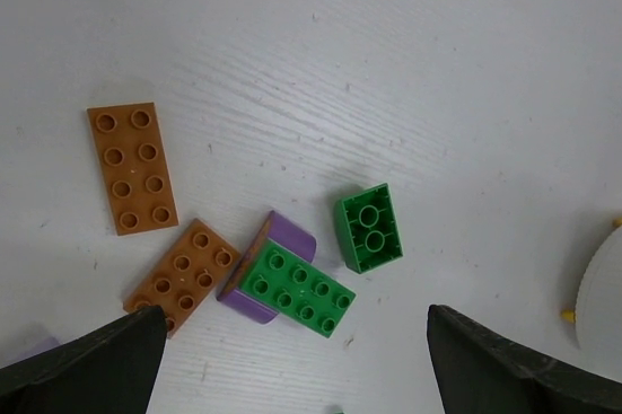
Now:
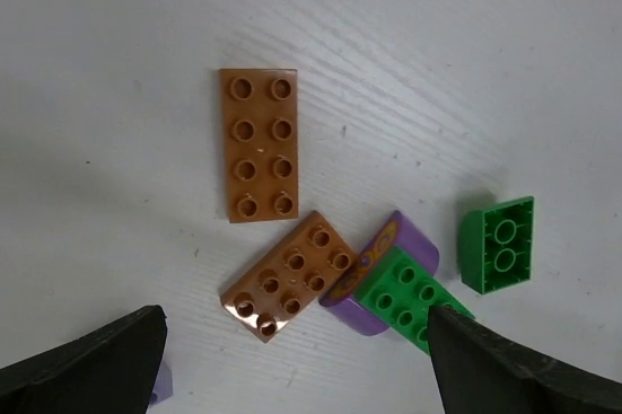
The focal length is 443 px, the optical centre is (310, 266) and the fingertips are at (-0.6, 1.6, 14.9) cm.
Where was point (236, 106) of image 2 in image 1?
[103, 137]
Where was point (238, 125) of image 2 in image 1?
[108, 153]
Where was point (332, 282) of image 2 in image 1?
[224, 279]
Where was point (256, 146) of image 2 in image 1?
[128, 168]
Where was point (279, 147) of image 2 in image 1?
[148, 166]
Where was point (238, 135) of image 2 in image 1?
[110, 161]
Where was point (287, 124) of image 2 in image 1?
[151, 147]
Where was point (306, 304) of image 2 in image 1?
[200, 300]
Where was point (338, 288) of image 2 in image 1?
[229, 283]
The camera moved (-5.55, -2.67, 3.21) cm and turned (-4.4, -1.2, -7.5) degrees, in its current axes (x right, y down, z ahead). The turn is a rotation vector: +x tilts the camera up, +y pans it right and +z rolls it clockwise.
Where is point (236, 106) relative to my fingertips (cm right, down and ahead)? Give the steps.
Same point in image 1: (103, 137)
Lens distortion: small
With the camera's turn undone = (103, 137) rotated by (4.4, 1.2, 7.5) degrees = (130, 75)
Parallax in x = 130 - 236 = -106 px
Pixels from centre = 130 - 310 = -180 px
Depth = (focal length * move right - pixels from centre * move ahead) / parallax = (443 * (-5.55) - (-180) * 3.21) / (-106) = (-2458.65 - (-577.8)) / (-106) = -1880.85 / (-106) = 17.7 cm
Right of the camera = (x - centre x) * depth / focal length = (236 - 310) * 17.7 / 443 = -3.0 cm
Down from the camera = (y - centre y) * depth / focal length = (106 - 266) * 17.7 / 443 = -6.4 cm
Offset = (right, down, depth) - fingertips = (-3.0, -6.4, 17.7) - (-0.6, 1.6, 14.9) = (-2.4, -8.0, 2.8) cm
Would closing now pinch that exact spot? no
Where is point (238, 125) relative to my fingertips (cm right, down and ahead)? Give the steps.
Same point in image 1: (108, 153)
Lens distortion: small
With the camera's turn undone = (108, 153) rotated by (4.4, 1.2, 7.5) degrees = (133, 92)
Parallax in x = 133 - 238 = -105 px
Pixels from centre = 133 - 310 = -177 px
Depth = (focal length * move right - pixels from centre * move ahead) / parallax = (443 * (-5.55) - (-177) * 3.21) / (-105) = (-2458.65 - (-568.17)) / (-105) = -1890.48 / (-105) = 18.0 cm
Right of the camera = (x - centre x) * depth / focal length = (238 - 310) * 18.0 / 443 = -2.9 cm
Down from the camera = (y - centre y) * depth / focal length = (125 - 266) * 18.0 / 443 = -5.7 cm
Offset = (right, down, depth) - fingertips = (-2.9, -5.7, 18.0) - (-0.6, 1.6, 14.9) = (-2.3, -7.3, 3.1) cm
Would closing now pinch that exact spot? no
